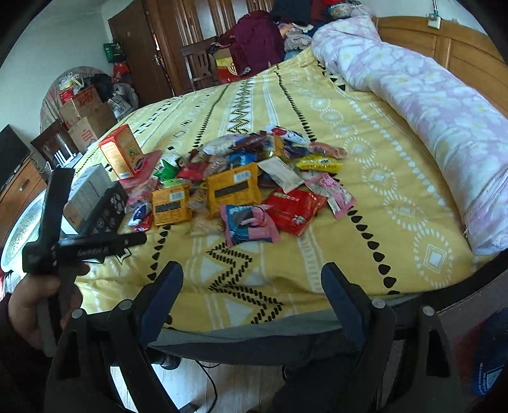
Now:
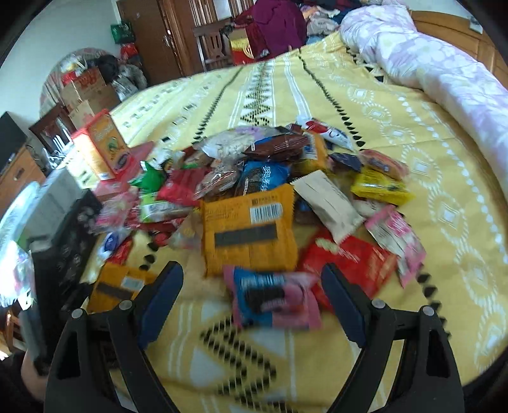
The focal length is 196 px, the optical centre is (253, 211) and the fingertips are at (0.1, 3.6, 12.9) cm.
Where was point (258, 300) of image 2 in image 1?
[239, 219]
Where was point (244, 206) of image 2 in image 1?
[230, 175]
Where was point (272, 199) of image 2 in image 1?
[245, 169]
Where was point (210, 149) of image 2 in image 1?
[209, 148]
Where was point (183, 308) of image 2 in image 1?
[195, 241]
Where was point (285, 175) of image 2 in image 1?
[254, 160]
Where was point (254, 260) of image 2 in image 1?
[237, 200]
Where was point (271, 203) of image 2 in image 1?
[244, 171]
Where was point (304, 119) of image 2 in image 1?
[270, 127]
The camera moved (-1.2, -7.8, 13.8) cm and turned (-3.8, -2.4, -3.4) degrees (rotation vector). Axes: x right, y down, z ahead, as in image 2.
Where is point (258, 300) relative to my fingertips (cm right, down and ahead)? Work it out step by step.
In image 1: (239, 219)
Lens distortion: small
With the camera's turn undone = (239, 219) rotated by (3.8, 2.4, 3.4) degrees = (247, 205)
Shift in y = 205 - 300 = -95 px
Pixels from centre = 205 - 211 = -6 px
Depth = (focal length * move down - pixels from centre * move ahead) / shift = (196 * (-7.8) - (-6) * 13.8) / (-95) = (-1528.8 - (-82.8)) / (-95) = -1446 / (-95) = 15.2 cm
Right of the camera: about 0.5 cm
Down from the camera: about 7.5 cm
Offset = (right, down, depth) - fingertips = (0.5, 7.5, 15.2) - (0.1, 3.6, 12.9) = (0.4, 3.9, 2.3) cm
Between the fingers? no
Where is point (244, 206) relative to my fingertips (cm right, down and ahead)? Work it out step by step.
In image 1: (230, 175)
Lens distortion: small
With the camera's turn undone = (230, 175) rotated by (3.8, 2.4, 3.4) degrees = (241, 160)
Shift in y = 160 - 206 = -46 px
Pixels from centre = 160 - 211 = -51 px
Depth = (focal length * move down - pixels from centre * move ahead) / shift = (196 * (-7.8) - (-51) * 13.8) / (-46) = (-1528.8 - (-703.8)) / (-46) = -825 / (-46) = 17.9 cm
Right of the camera = (x - centre x) * depth / focal length = (244 - 253) * 17.9 / 196 = -0.8 cm
Down from the camera = (y - centre y) * depth / focal length = (206 - 211) * 17.9 / 196 = -0.5 cm
Offset = (right, down, depth) - fingertips = (-0.8, -0.5, 17.9) - (0.1, 3.6, 12.9) = (-0.9, -4.1, 5.0) cm
Between the fingers? no
